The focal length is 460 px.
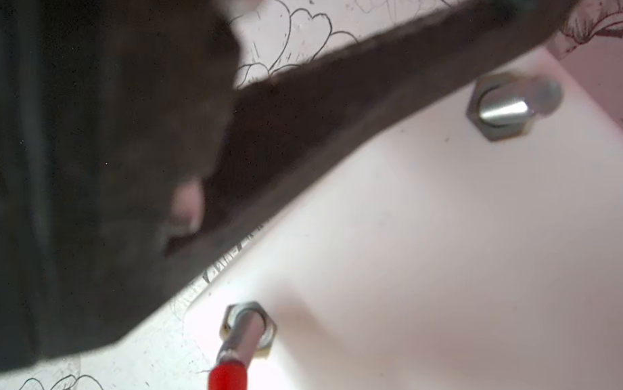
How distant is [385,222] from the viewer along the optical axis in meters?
0.116

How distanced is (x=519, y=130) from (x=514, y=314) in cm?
3.9

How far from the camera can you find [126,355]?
9.40 inches

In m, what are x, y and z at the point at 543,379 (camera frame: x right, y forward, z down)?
(0.051, 0.118, 0.039)

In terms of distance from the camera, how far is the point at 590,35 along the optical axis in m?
0.217

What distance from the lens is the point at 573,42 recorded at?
0.218 metres

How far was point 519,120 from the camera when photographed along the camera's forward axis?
4.43 inches

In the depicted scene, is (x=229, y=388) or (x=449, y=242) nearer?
(x=229, y=388)

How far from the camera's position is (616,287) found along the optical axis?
0.115 meters

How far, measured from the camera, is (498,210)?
115 mm

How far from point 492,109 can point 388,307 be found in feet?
0.160

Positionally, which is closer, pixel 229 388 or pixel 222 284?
pixel 229 388

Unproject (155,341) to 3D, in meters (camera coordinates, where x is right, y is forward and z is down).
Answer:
(-0.086, 0.237, 0.074)

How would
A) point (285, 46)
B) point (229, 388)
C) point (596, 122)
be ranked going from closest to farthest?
point (229, 388) → point (596, 122) → point (285, 46)

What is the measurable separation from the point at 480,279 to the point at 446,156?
0.091 ft

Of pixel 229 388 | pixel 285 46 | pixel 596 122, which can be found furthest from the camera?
pixel 285 46

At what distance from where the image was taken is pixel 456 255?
116 millimetres

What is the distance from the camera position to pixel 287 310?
119 millimetres

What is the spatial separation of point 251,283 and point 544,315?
68mm

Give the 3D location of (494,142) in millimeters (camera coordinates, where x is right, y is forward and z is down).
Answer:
(40, 113, -11)

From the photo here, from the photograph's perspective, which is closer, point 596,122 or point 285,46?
point 596,122

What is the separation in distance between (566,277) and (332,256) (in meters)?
0.051

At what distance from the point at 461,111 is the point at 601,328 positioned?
0.054m
